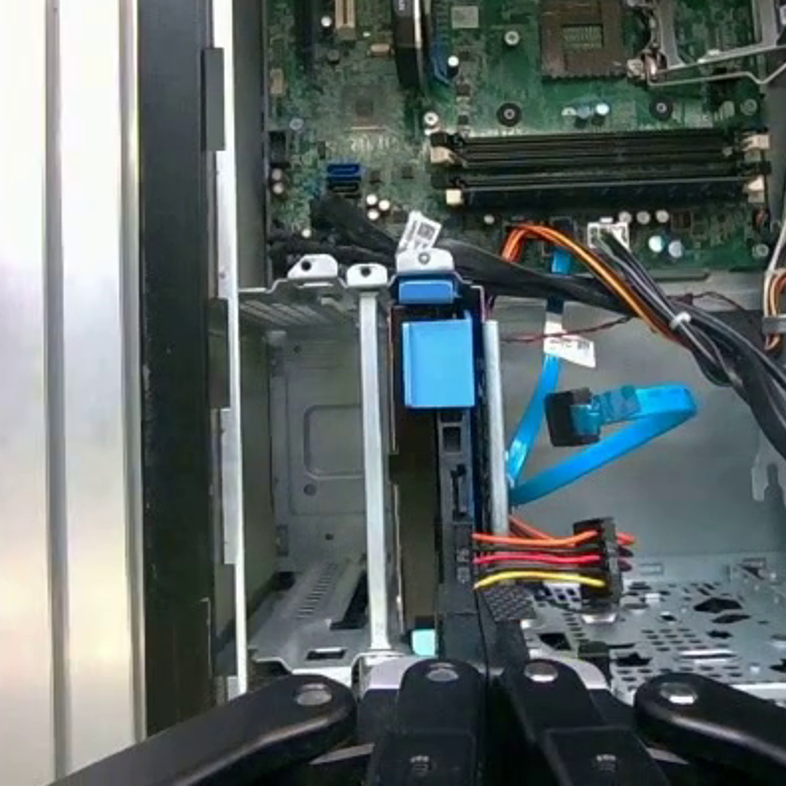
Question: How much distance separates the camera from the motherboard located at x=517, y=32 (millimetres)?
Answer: 391

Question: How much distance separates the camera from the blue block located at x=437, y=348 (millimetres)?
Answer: 239

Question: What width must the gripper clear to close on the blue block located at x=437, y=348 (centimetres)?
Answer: 2.1

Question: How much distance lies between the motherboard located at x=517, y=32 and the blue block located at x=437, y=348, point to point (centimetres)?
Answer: 21.9

